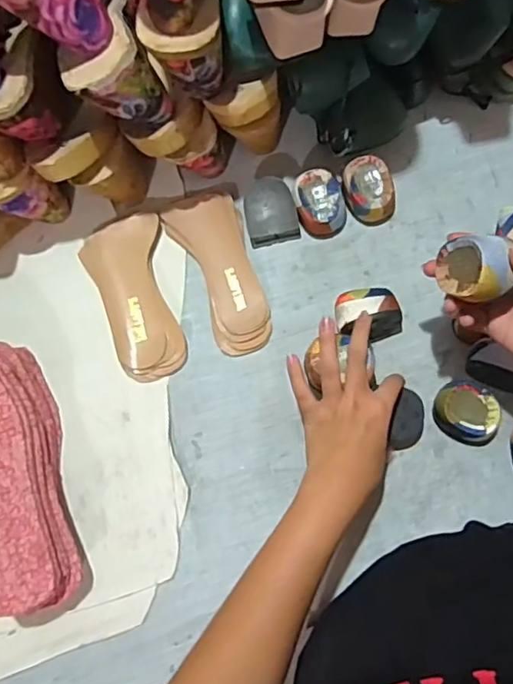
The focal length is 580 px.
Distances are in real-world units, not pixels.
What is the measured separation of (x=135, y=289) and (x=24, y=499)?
0.705 feet

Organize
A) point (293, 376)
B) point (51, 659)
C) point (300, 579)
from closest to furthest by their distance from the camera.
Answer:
point (300, 579), point (293, 376), point (51, 659)

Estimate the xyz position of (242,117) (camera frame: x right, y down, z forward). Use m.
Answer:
(-0.008, -0.193, 0.514)

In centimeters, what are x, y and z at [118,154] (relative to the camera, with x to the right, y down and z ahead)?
(-11.9, -17.0, 55.8)

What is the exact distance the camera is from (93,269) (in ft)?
2.029

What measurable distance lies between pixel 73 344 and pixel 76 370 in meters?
0.026

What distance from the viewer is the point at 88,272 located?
62.1 cm

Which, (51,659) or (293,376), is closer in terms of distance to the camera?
(293,376)

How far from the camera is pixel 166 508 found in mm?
568

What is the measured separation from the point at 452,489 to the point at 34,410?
0.393 m

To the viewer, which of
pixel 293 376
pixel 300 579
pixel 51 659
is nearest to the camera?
pixel 300 579

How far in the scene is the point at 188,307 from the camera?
0.613 meters

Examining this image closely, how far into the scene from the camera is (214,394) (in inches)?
23.17

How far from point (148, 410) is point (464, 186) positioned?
39.6cm

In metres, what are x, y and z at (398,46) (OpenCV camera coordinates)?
(0.129, -0.265, 0.509)

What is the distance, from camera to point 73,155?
53.8 centimetres

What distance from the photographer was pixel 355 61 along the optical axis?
518mm

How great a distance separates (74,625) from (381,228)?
0.479 m

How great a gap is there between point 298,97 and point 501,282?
26.0 cm

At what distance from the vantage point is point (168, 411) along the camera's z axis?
0.589 metres

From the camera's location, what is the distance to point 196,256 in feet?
2.017

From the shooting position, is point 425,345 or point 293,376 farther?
point 425,345
